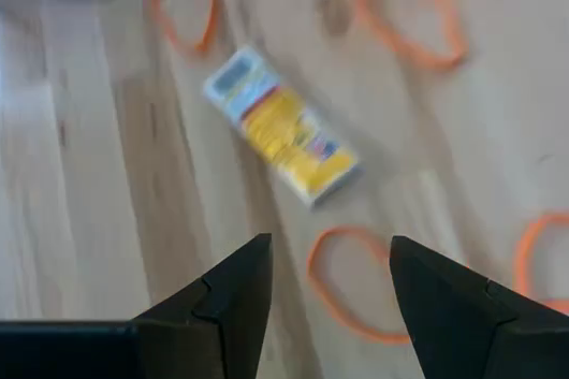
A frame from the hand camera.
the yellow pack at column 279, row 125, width 3.7cm
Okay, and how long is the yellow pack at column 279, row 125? 9.6cm
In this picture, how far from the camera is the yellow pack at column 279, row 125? 19.1cm
